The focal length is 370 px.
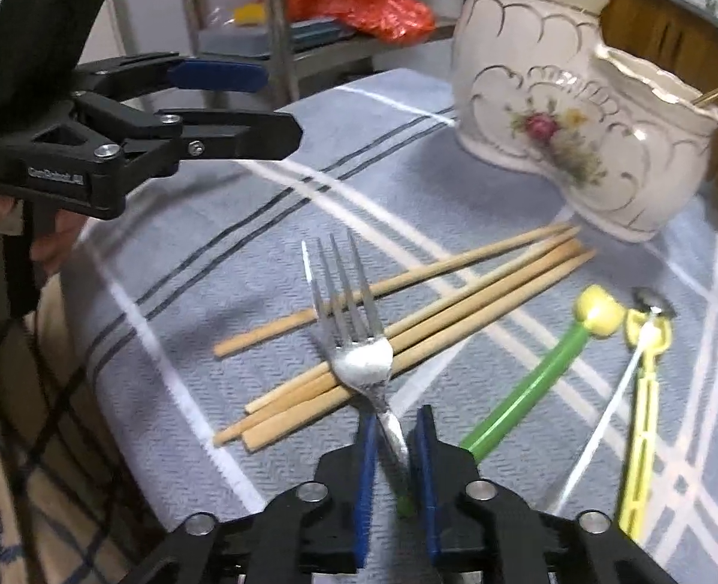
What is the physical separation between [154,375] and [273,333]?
5.8cm

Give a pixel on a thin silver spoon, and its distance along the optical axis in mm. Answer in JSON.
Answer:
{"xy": [607, 409], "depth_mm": 121}

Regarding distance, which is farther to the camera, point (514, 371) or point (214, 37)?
point (214, 37)

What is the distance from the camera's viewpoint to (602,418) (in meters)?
0.119

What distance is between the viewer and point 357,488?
79 millimetres

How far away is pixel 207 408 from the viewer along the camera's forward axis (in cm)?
13.2

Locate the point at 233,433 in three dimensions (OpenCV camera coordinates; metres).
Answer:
(-0.047, 0.051, 0.124)

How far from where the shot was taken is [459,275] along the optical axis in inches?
6.58

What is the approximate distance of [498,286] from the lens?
0.159 meters

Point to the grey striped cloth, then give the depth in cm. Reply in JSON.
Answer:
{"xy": [253, 217], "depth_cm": 19.9}

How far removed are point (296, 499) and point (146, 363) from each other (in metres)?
0.110

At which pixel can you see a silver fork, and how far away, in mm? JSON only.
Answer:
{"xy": [355, 349], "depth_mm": 138}

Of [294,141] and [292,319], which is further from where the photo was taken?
[292,319]

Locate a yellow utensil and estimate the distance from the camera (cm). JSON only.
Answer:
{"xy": [643, 415], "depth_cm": 11.1}

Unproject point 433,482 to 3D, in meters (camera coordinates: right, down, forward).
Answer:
(0.017, 0.046, 0.080)

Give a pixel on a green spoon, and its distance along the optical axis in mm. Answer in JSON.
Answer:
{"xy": [529, 379], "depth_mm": 129}

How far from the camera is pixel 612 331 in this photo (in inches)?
5.55

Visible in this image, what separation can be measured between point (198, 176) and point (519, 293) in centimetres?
21.6

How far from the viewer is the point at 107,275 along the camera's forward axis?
0.595 ft

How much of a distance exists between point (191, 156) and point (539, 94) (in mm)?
172

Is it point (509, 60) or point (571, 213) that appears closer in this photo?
point (509, 60)

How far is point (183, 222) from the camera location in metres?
0.202
